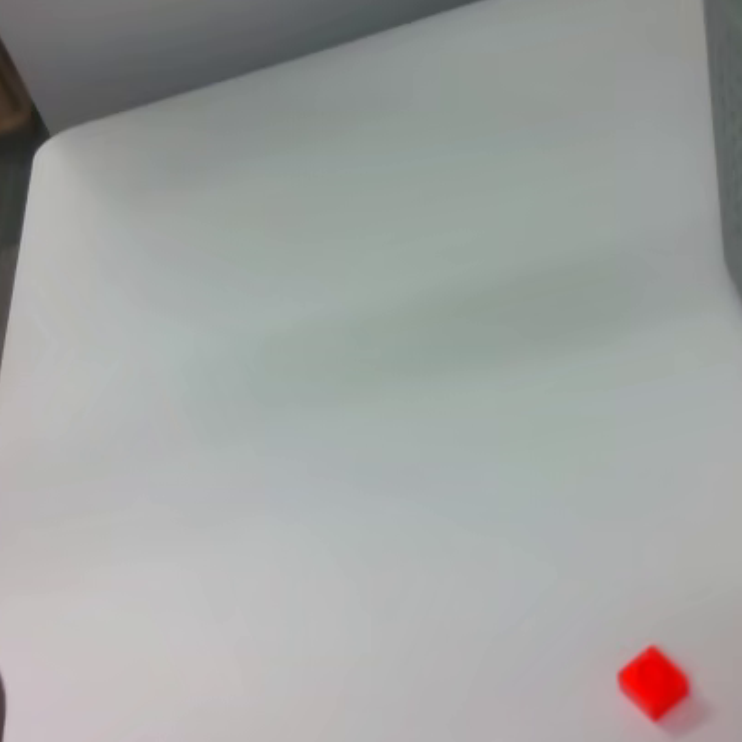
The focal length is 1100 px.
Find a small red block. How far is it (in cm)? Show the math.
Position in the image: (651, 680)
Edge pixels: (635, 702), (673, 663)
Span in pixels = sqrt((673 - 635)^2 + (702 - 663)^2) = 54 px
Actual span: about 1.7 cm
Distance = focal length * actual span / span in pixels = 1100 * 1.7 / 54 = 34.6 cm
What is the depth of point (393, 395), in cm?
48.9
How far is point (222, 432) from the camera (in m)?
0.499
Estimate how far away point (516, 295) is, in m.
0.520
